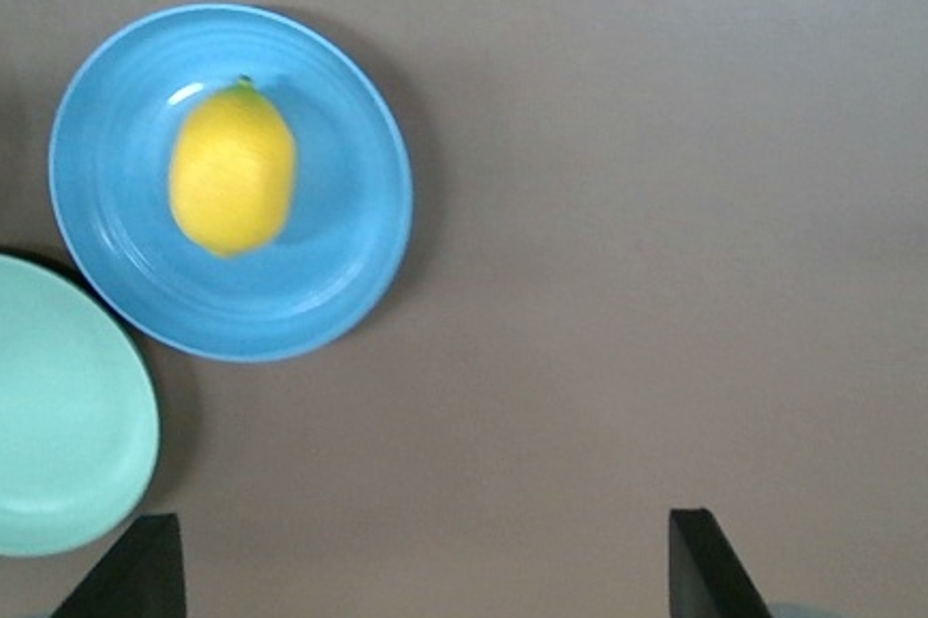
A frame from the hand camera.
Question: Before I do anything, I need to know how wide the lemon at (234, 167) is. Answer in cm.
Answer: 6.1

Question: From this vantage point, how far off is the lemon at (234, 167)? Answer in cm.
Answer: 40.2

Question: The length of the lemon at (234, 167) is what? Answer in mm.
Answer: 87

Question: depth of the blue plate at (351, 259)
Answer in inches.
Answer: 18.0

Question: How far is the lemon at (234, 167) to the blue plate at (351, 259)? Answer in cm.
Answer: 8.8

